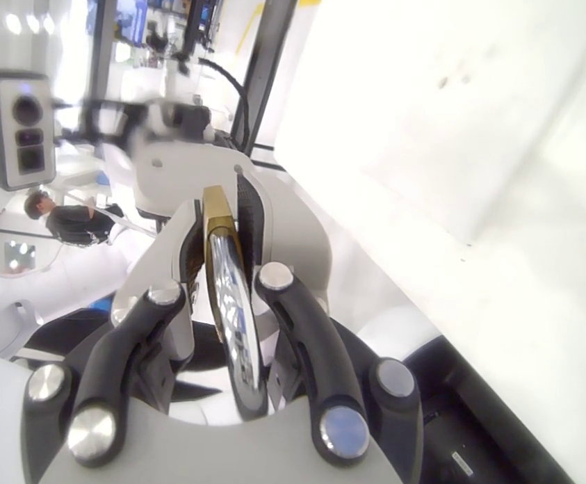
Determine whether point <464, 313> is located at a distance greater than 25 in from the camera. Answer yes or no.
No.
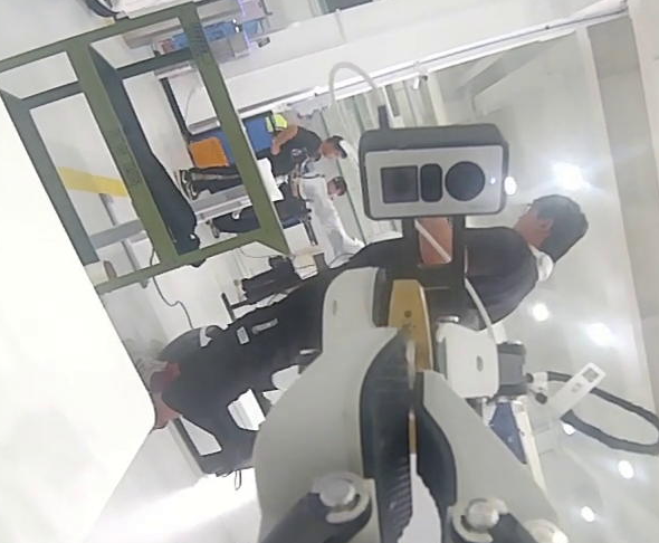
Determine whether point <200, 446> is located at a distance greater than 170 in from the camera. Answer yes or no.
No.
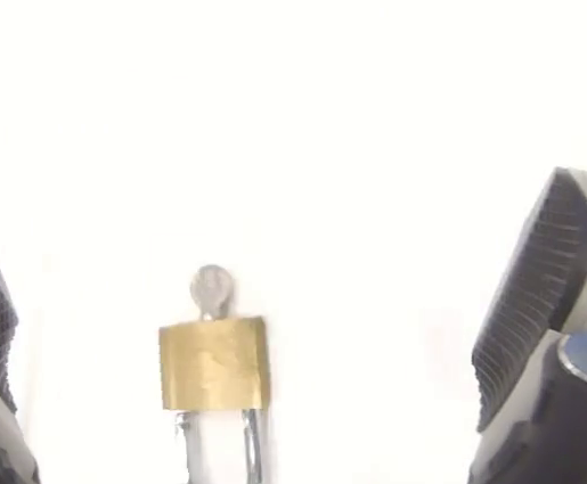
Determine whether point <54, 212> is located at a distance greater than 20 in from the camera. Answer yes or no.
No.
